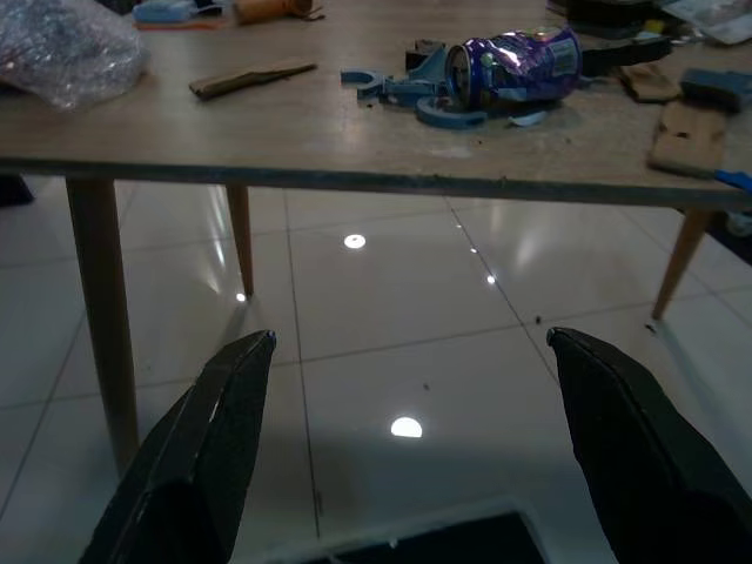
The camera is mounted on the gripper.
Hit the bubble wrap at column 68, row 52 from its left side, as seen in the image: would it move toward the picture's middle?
yes

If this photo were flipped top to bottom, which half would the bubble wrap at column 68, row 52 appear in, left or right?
left

